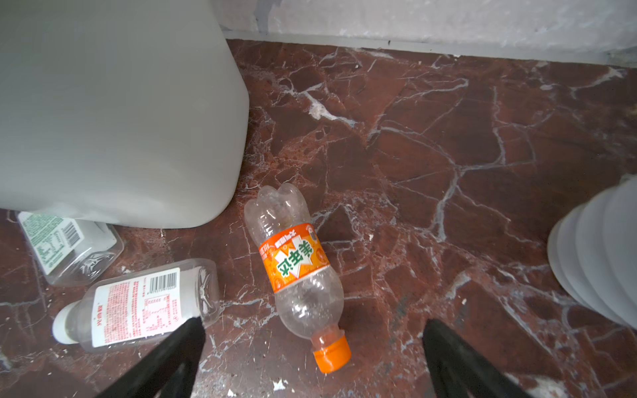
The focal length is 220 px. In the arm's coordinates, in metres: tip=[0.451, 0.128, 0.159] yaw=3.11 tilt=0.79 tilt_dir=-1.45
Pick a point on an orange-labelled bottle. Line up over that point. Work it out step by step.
Orange-labelled bottle: pixel (300, 272)
Where the gripper would land: (325, 304)
Error right in the picture: about -0.020 m
Error up in the picture: about 0.023 m
Picture right, in the arm's axes = (cos(yaw), sin(yaw)) = (cos(3.11), sin(3.11)) = (-1.000, 0.032)
Picture up, in the arm's axes = (-sin(yaw), cos(yaw)) = (-0.032, -1.000)
Move = error right * picture right + error up * picture up = -0.020 * (-1.000, 0.032) + 0.023 * (-0.032, -1.000) = (0.019, -0.024) m
Goal = tip + move = (0.451, 0.128) + (0.019, -0.024) = (0.470, 0.104) m
Distance to move = sqrt(0.019^2 + (-0.024)^2) = 0.031 m
Lined up to begin with (within 0.02 m)? 0.031 >= 0.02, so no
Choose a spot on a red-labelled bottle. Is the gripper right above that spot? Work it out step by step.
Red-labelled bottle: pixel (138, 302)
Where the gripper would land: (325, 304)
Error right in the picture: about -0.175 m
Error up in the picture: about -0.001 m
Picture right, in the arm's axes = (cos(yaw), sin(yaw)) = (cos(3.11), sin(3.11)) = (-1.000, 0.032)
Picture up, in the arm's axes = (-sin(yaw), cos(yaw)) = (-0.032, -1.000)
Move = error right * picture right + error up * picture up = -0.175 * (-1.000, 0.032) + (-0.001) * (-0.032, -1.000) = (0.175, -0.005) m
Goal = tip + move = (0.451, 0.128) + (0.175, -0.005) = (0.626, 0.123) m
Distance to move = sqrt(0.175^2 + (-0.005)^2) = 0.175 m
Lined up (within 0.02 m)? 0.175 >= 0.02, so no
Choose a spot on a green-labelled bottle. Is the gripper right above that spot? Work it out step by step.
Green-labelled bottle: pixel (61, 244)
Where the gripper would land: (325, 304)
Error right in the picture: about -0.290 m
Error up in the picture: about 0.053 m
Picture right, in the arm's axes = (cos(yaw), sin(yaw)) = (cos(3.11), sin(3.11)) = (-1.000, 0.032)
Picture up, in the arm's axes = (-sin(yaw), cos(yaw)) = (-0.032, -1.000)
Move = error right * picture right + error up * picture up = -0.290 * (-1.000, 0.032) + 0.053 * (-0.032, -1.000) = (0.288, -0.062) m
Goal = tip + move = (0.451, 0.128) + (0.288, -0.062) = (0.739, 0.066) m
Distance to move = sqrt(0.288^2 + (-0.062)^2) = 0.295 m
Lined up (within 0.02 m)? 0.295 >= 0.02, so no
